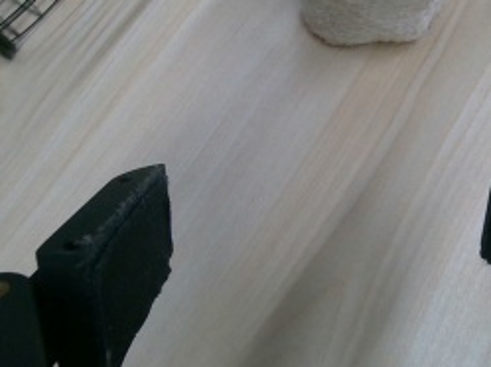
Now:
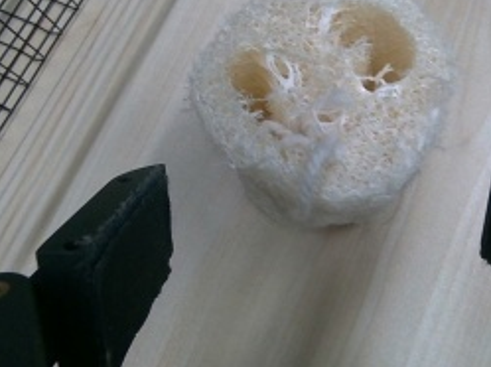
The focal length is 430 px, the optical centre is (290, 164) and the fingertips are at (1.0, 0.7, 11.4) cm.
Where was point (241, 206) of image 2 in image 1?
[294, 30]
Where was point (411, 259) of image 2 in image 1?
[445, 83]
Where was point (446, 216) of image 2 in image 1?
[483, 50]
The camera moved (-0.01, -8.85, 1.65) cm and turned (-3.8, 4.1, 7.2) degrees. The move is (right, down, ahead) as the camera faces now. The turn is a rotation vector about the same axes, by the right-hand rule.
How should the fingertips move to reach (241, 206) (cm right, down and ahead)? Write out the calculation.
Same point in image 1: (294, 30)
Lens distortion: small
With the camera's turn undone = (294, 30) rotated by (3.8, -4.1, -7.2) degrees = (244, 0)
Parallax in y = 0 − 206 = -206 px
Pixels from centre = 0 − 164 = -164 px
Depth = (focal length × move down − pixels from centre × move ahead) ÷ parallax = (430 × (-8.85) − (-164) × 1.65) ÷ (-206) = (-3805.5 − (-270.6)) ÷ (-206) = -3534.9 ÷ (-206) = 17.2 cm
Right of the camera = (x − centre x) × depth ÷ focal length = (241 − 290) × 17.2 ÷ 430 = -2.0 cm
Down from the camera = (y − centre y) × depth ÷ focal length = (206 − 164) × 17.2 ÷ 430 = 1.7 cm
Offset = (right, down, depth) − fingertips = (-2.0, 1.7, 17.2) − (1.0, 0.7, 11.4) = (-3.0, 1.0, 5.8) cm
Would the fingertips close on that exact spot? no
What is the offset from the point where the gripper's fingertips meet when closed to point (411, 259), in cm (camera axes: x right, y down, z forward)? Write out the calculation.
Same point in image 1: (445, 83)
Lens distortion: small
With the camera's turn undone = (445, 83) rotated by (3.8, -4.1, -7.2) degrees = (400, 38)
Parallax in y = 38 − 259 = -221 px
Pixels from centre = 38 − 164 = -126 px
Depth = (focal length × move down − pixels from centre × move ahead) ÷ parallax = (430 × (-8.85) − (-126) × 1.65) ÷ (-221) = (-3805.5 − (-207.9)) ÷ (-221) = -3597.6 ÷ (-221) = 16.3 cm
Right of the camera = (x − centre x) × depth ÷ focal length = (411 − 290) × 16.3 ÷ 430 = 4.6 cm
Down from the camera = (y − centre y) × depth ÷ focal length = (259 − 164) × 16.3 ÷ 430 = 3.6 cm
Offset = (right, down, depth) − fingertips = (4.6, 3.6, 16.3) − (1.0, 0.7, 11.4) = (3.6, 2.9, 4.9) cm
Would the fingertips close on that exact spot? no
